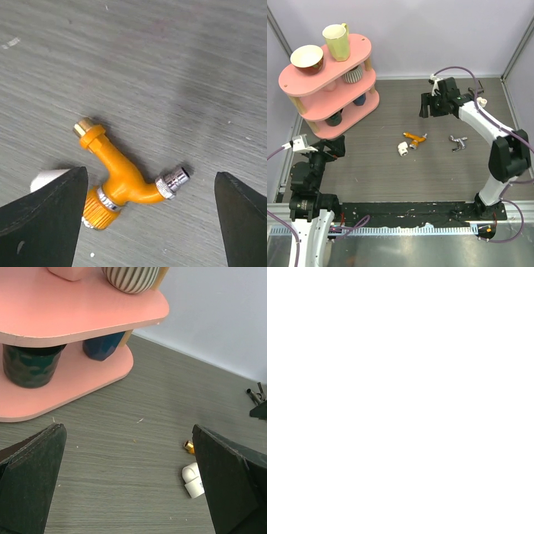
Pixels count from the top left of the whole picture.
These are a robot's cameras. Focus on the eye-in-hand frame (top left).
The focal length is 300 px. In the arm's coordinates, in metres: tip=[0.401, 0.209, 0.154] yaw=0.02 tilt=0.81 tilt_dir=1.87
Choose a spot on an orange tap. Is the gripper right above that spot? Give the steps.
Orange tap: at (121, 183)
Going straight down, the gripper lands at: (191, 145)
Error right in the picture ~ -0.060 m
Error up in the picture ~ -0.035 m
Picture right, in the arm's axes = (cos(yaw), sin(yaw)) = (cos(0.02), sin(0.02)) = (1.000, 0.020)
Picture up, in the arm's axes = (-sin(yaw), cos(yaw)) = (-0.020, 1.000)
Move = error right * picture right + error up * picture up = -0.060 * (1.000, 0.020) + (-0.035) * (-0.020, 1.000) = (-0.059, -0.036) m
Target = tip + move = (0.401, 0.209) + (-0.059, -0.036) = (0.342, 0.173) m
Distance to move = sqrt((-0.059)**2 + (-0.036)**2) = 0.069 m
Lined up (within 0.02 m)? 0.069 >= 0.02, so no
